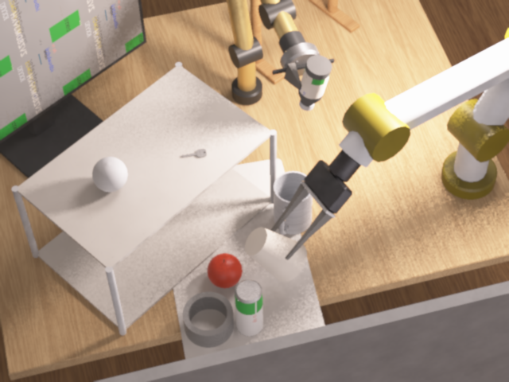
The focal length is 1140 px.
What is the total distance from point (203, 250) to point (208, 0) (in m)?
1.712

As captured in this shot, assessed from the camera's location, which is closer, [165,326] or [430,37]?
[165,326]

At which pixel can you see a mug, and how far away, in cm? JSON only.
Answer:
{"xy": [300, 212], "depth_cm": 233.1}

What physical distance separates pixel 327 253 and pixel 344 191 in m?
0.281

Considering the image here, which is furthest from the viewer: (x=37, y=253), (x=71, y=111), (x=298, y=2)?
(x=298, y=2)

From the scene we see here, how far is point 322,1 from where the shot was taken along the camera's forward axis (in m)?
2.782

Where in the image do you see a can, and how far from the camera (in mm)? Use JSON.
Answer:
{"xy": [249, 307], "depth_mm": 2154}

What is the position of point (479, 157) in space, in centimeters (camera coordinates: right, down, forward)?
(45.7, -6.7, 231.3)

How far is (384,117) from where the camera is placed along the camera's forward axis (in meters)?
2.104

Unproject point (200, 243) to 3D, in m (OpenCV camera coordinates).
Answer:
(-0.114, 0.109, 2.373)

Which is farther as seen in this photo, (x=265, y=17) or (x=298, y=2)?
(x=298, y=2)

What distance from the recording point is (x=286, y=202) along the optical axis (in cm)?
230.2

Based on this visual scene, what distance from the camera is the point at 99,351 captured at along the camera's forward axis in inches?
88.02

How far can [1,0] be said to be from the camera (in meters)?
2.200

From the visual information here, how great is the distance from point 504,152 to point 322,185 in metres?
1.461

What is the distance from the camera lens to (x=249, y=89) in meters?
2.580

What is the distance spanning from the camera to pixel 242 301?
7.031 ft

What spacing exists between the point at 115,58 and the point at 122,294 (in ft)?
1.896

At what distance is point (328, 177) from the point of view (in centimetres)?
216.2
